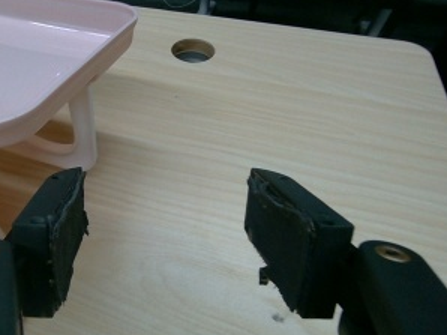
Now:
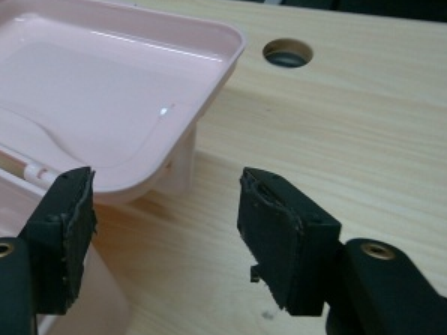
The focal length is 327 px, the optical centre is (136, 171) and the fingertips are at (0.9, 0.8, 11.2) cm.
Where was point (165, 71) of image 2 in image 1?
[67, 48]
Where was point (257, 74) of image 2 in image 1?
[166, 68]
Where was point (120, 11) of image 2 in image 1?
out of view
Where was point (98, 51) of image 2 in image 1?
[1, 33]
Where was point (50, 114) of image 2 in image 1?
out of view
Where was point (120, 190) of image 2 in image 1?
out of view
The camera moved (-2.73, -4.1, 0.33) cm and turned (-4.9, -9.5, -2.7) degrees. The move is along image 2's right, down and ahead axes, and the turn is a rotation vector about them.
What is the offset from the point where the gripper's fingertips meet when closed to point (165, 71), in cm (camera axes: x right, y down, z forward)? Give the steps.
Match in image 1: (67, 48)
Lens distortion: small
With the camera's turn undone = (67, 48) rotated by (4.9, 9.5, 2.7) degrees = (127, 16)
Disparity in y = 16 - 71 = -55 px
Pixels from centre = 16 - 171 = -155 px
Depth = (focal length × move down - pixels from centre × move ahead) / disparity = (327 × (-4.1) - (-155) × 0.33) / (-55) = (-1340.7 - (-51.15)) / (-55) = -1289.55 / (-55) = 23.4 cm
Right of the camera = (x - centre x) × depth / focal length = (165 - 136) × 23.4 / 327 = 2.1 cm
Down from the camera = (y - centre y) × depth / focal length = (71 - 171) × 23.4 / 327 = -7.2 cm
From the fingertips = (right, down, depth) - fingertips = (2.1, -7.2, 23.4) - (0.9, 0.8, 11.2) = (1.2, -8.0, 12.2) cm
Is that point where the fingertips would close? no
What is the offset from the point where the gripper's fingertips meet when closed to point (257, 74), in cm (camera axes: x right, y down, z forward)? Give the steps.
Match in image 1: (166, 68)
Lens distortion: small
With the camera's turn undone = (166, 68) rotated by (4.9, 9.5, 2.7) degrees = (230, 35)
Disparity in y = 35 - 74 = -39 px
Pixels from centre = 35 - 171 = -136 px
Depth = (focal length × move down - pixels from centre × move ahead) / disparity = (327 × (-4.1) - (-136) × 0.33) / (-39) = (-1340.7 - (-44.88)) / (-39) = -1295.82 / (-39) = 33.2 cm
Right of the camera = (x - centre x) × depth / focal length = (257 - 136) × 33.2 / 327 = 12.3 cm
Down from the camera = (y - centre y) × depth / focal length = (74 - 171) × 33.2 / 327 = -9.8 cm
From the fingertips = (right, down, depth) - fingertips = (12.3, -9.8, 33.2) - (0.9, 0.8, 11.2) = (11.4, -10.6, 22.0) cm
Is that point where the fingertips would close? no
